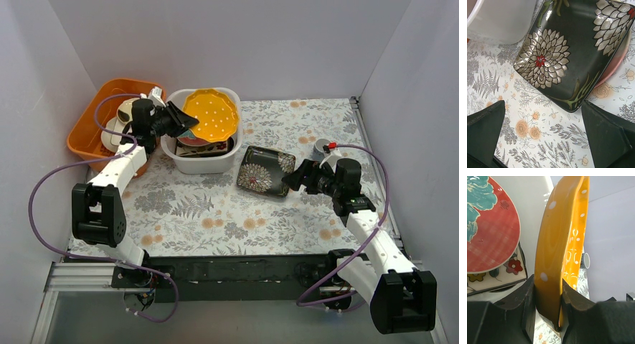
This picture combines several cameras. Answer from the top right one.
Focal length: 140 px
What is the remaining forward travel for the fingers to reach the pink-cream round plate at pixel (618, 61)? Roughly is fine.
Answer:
about 9cm
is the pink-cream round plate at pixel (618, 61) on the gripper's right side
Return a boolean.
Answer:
true
